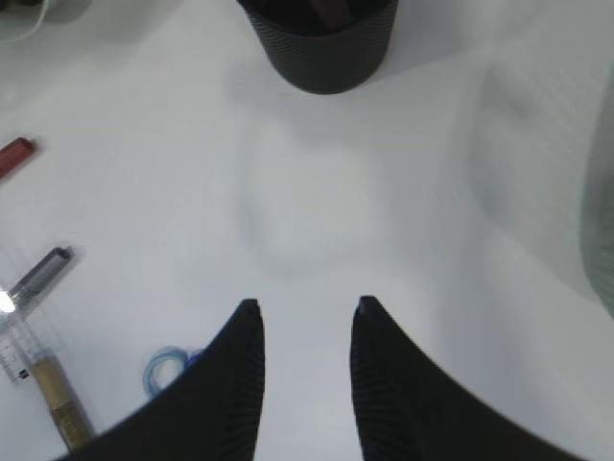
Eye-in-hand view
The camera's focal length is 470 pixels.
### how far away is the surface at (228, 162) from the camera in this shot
29.5 centimetres

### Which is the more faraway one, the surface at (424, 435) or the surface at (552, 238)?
the surface at (552, 238)

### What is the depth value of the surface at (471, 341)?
28.6 centimetres

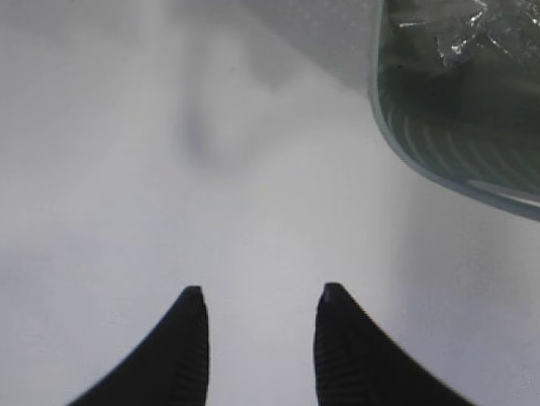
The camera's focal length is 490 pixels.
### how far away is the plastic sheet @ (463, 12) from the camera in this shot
20.0 centimetres

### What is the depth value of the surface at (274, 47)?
24.0 centimetres

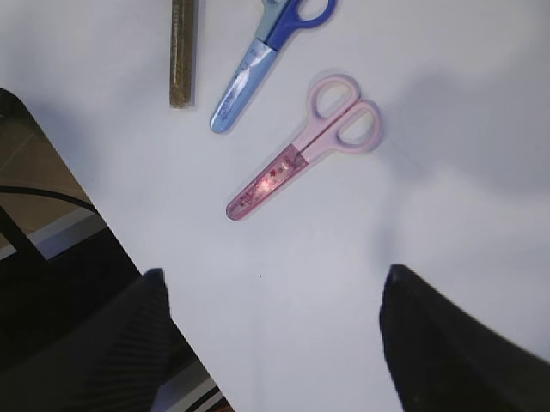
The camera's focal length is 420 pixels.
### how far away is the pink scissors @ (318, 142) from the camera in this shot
27.4 centimetres

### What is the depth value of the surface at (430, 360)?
8.9 centimetres

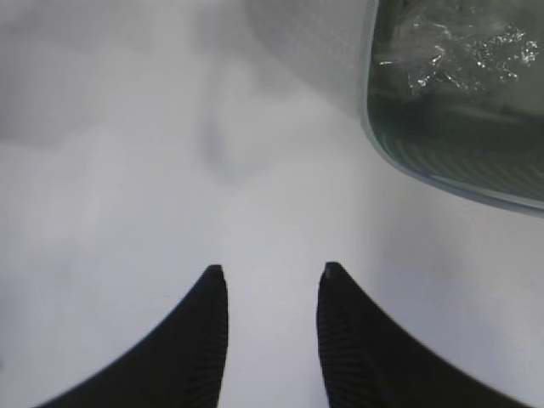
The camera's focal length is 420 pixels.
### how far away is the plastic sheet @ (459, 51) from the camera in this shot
22.6 centimetres

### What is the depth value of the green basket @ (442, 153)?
25.2 centimetres

